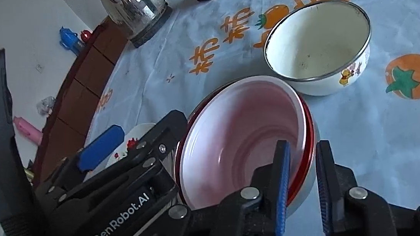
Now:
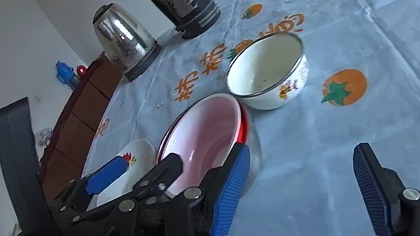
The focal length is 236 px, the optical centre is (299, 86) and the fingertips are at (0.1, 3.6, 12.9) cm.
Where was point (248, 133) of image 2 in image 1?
[310, 128]
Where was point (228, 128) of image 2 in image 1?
[273, 118]
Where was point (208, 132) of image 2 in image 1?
[243, 121]
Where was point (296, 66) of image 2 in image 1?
[365, 47]
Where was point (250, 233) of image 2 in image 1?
out of view
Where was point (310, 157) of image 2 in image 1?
[376, 161]
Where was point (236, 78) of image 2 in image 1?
[277, 53]
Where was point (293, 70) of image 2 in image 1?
[362, 52]
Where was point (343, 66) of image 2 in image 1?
[407, 49]
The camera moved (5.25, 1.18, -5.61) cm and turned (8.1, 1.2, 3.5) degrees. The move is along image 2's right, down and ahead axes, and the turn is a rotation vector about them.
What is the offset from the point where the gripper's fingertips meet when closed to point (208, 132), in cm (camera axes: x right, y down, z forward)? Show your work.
Match in image 1: (243, 121)
Lens distortion: too large to triangulate
Depth by eye ≈ 25.2 cm
Right of the camera ≈ -10.5 cm
Down from the camera ≈ 5.3 cm
Offset = (right, down, depth) - fingertips = (-10.5, 5.3, 25.2) - (0.1, 3.6, 12.9) = (-10.6, 1.7, 12.3) cm
Between the fingers? no
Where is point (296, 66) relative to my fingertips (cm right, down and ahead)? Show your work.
Match in image 1: (365, 47)
Lens distortion: small
With the camera's turn undone = (365, 47) rotated by (-8.1, -1.2, -3.5) degrees = (357, 77)
Shift in x = 357 - 296 = 61 px
Pixels from centre = 357 - 299 = 58 px
Depth = (focal length × move right - pixels from centre × move ahead) / shift = (236 × 5.25 - 58 × (-5.61)) / 61 = (1239 - (-325.38)) / 61 = 1564.38 / 61 = 25.6 cm
Right of the camera = (x - centre x) × depth / focal length = (296 - 299) × 25.6 / 236 = -0.3 cm
Down from the camera = (y - centre y) × depth / focal length = (66 - 86) × 25.6 / 236 = -2.2 cm
Offset = (right, down, depth) - fingertips = (-0.3, -2.2, 25.6) - (0.1, 3.6, 12.9) = (-0.4, -5.8, 12.7) cm
Between the fingers? no
